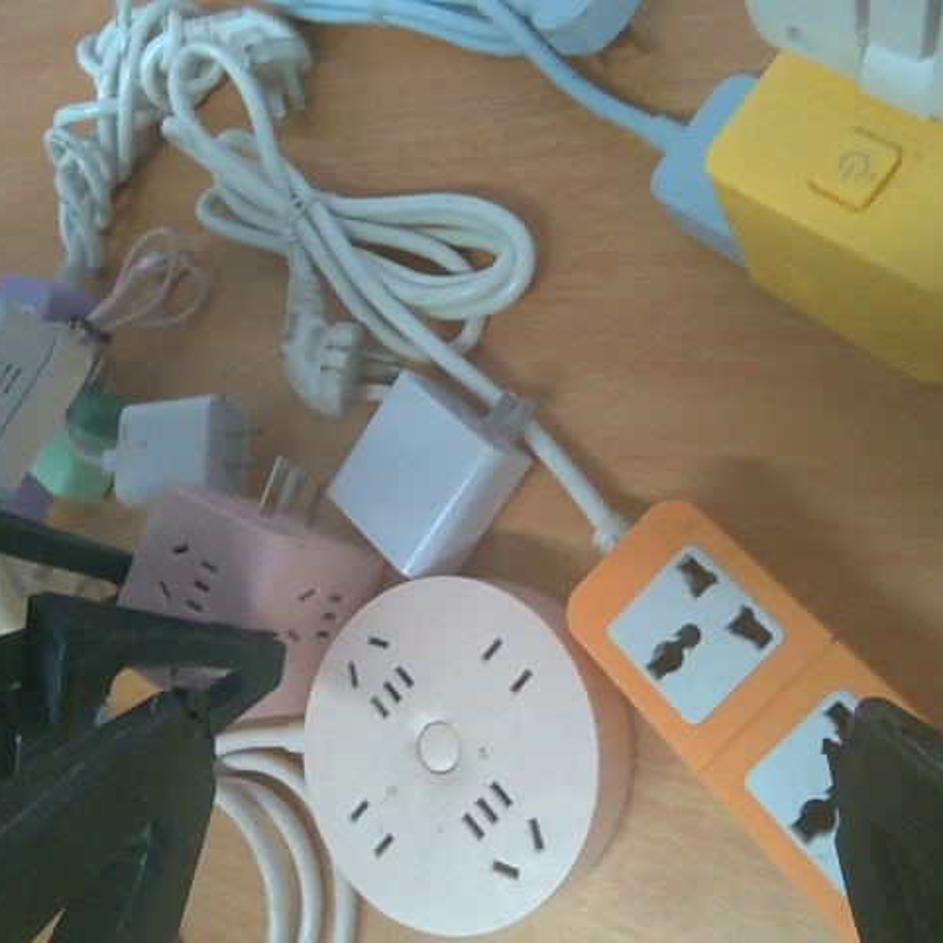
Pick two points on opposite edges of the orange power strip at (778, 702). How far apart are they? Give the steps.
Real span ≈ 4.7 cm
Edge pixels: (698, 775), (842, 644)
Span in the image = √((842 - 698)² + (775 - 644)²) = 195 px
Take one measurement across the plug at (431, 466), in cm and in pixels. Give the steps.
Real span ≈ 5.1 cm
Edge pixels: (368, 427), (500, 509)
Span in the image = √((500 - 368)² + (509 - 427)²) = 155 px
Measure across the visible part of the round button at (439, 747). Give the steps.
Real span ≈ 1.4 cm
Edge pixels: (439, 721), (439, 773)
Span in the image = 773 - 721 = 52 px
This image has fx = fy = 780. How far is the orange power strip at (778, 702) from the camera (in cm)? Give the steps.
Distance = focal length × real span / span in the image = 780 × 4.7 / 195 = 18.8 cm
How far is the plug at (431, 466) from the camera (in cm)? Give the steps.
Distance = focal length × real span / span in the image = 780 × 5.1 / 155 = 25.7 cm
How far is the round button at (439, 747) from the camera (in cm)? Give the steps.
Distance = focal length × real span / span in the image = 780 × 1.4 / 52 = 21.0 cm
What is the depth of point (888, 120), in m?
0.143
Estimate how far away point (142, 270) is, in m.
0.336
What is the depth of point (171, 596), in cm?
23.6
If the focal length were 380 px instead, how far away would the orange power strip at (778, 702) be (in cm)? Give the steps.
Distance = focal length × real span / span in the image = 380 × 4.7 / 195 = 9.2 cm
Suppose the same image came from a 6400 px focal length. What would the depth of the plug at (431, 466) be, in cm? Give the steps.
Distance = focal length × real span / span in the image = 6400 × 5.1 / 155 = 210.6 cm
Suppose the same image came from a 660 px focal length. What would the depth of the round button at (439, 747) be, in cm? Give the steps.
Distance = focal length × real span / span in the image = 660 × 1.4 / 52 = 17.8 cm
